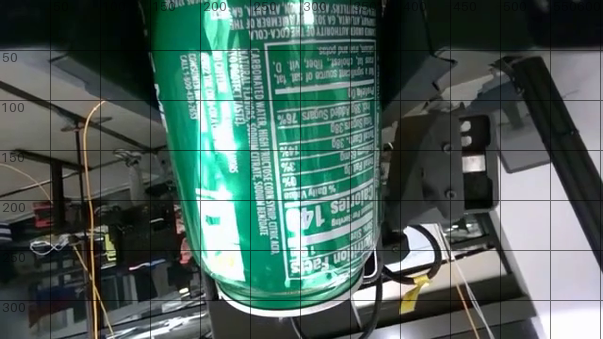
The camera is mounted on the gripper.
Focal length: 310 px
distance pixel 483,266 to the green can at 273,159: 366 cm
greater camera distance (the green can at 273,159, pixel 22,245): pixel 22,245
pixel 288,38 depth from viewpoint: 7 cm
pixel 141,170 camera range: 321 cm
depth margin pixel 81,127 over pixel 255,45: 229 cm
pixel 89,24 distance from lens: 6 cm
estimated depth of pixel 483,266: 304 cm
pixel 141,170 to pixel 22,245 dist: 215 cm
